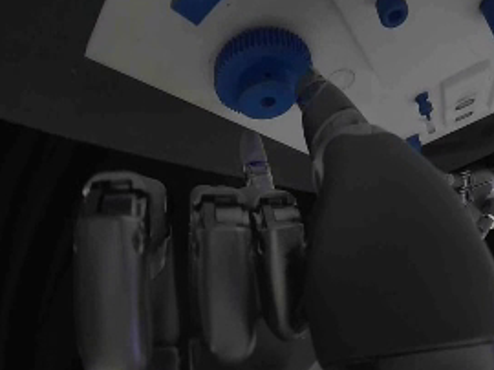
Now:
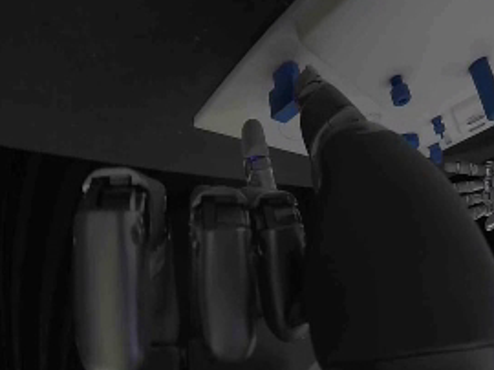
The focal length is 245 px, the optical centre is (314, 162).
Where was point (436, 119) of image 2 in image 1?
[421, 97]
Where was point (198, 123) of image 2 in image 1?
[96, 53]
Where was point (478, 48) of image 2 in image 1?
out of view
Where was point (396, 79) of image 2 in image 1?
out of view
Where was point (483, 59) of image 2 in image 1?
out of view
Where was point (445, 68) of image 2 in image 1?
out of view
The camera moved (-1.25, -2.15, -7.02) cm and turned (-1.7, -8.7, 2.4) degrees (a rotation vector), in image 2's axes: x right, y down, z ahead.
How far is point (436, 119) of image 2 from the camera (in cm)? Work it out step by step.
In image 1: (421, 97)
Lens distortion: too large to triangulate
Depth ≈ 27.4 cm
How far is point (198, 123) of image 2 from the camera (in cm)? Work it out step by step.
In image 1: (96, 53)
Lens distortion: too large to triangulate
Depth ≈ 18.4 cm
